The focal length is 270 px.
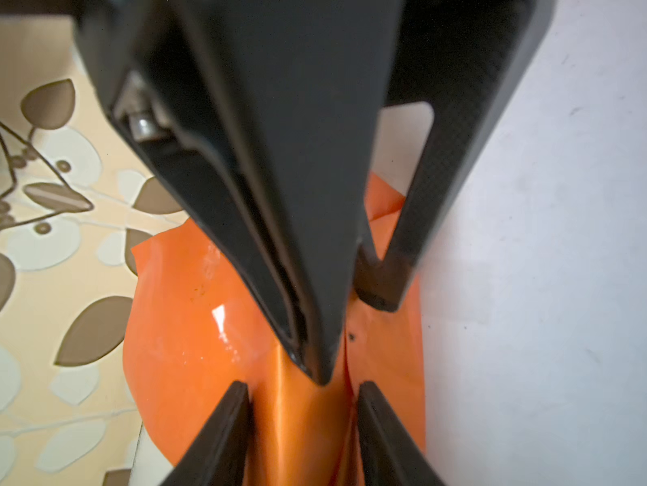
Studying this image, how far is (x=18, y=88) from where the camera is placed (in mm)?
343

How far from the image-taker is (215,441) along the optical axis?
6.5 cm

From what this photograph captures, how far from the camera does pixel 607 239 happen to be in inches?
3.80

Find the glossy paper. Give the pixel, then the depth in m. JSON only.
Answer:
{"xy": [190, 336], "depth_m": 0.136}

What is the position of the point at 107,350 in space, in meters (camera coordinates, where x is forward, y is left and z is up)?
(0.403, 0.341, -0.158)

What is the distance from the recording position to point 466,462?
10.8 centimetres

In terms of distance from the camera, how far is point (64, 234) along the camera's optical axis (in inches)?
14.59

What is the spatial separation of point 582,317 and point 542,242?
26 millimetres

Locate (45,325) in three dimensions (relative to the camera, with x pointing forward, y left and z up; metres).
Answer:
(0.355, 0.395, -0.109)

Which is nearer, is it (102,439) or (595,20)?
(595,20)

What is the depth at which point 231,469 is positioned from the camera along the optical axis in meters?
0.072

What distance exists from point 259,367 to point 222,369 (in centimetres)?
2.9

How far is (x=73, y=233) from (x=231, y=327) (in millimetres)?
431

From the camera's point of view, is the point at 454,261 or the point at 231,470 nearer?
the point at 231,470

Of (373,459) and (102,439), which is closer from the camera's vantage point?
(373,459)

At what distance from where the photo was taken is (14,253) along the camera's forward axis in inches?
13.22

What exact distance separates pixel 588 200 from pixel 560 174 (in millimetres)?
13

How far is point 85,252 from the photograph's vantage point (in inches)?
15.25
